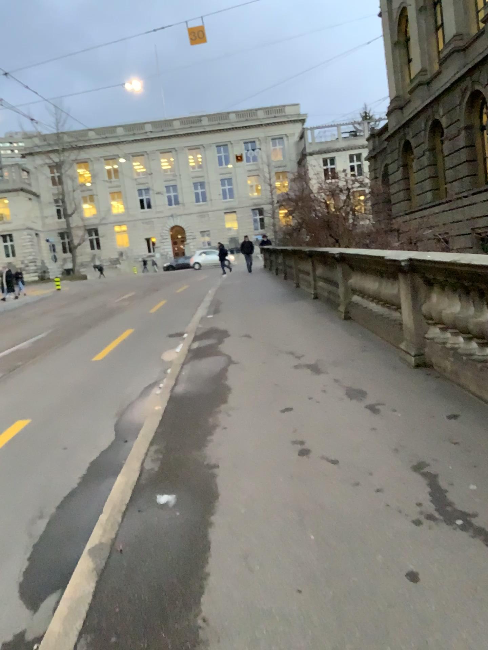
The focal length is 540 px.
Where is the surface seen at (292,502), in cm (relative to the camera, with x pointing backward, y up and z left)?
(-296, -101, -27)

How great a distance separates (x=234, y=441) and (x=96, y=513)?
3.55ft

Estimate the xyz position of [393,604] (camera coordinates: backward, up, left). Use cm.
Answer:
(-209, -110, -58)

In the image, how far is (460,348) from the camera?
175 inches

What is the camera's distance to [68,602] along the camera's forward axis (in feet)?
7.92

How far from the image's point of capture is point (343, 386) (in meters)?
4.87

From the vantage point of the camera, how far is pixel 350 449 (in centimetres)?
351

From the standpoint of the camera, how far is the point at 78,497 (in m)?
3.62

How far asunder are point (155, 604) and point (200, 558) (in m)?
0.33

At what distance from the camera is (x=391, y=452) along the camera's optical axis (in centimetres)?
338

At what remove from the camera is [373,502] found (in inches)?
111

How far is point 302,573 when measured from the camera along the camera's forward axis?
2348 millimetres

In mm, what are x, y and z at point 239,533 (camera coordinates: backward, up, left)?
(-2738, -1085, 20)

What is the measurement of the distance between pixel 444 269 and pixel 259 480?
2542 millimetres

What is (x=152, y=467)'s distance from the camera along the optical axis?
373cm

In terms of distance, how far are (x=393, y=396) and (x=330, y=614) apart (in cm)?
253
